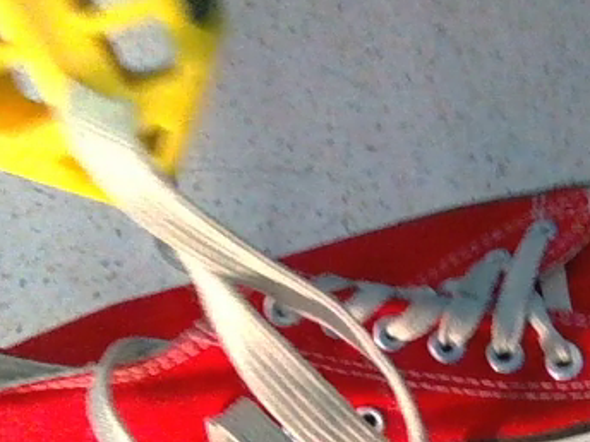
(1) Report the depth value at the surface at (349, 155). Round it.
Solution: 0.28 m.
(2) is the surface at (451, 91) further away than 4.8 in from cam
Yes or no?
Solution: Yes.
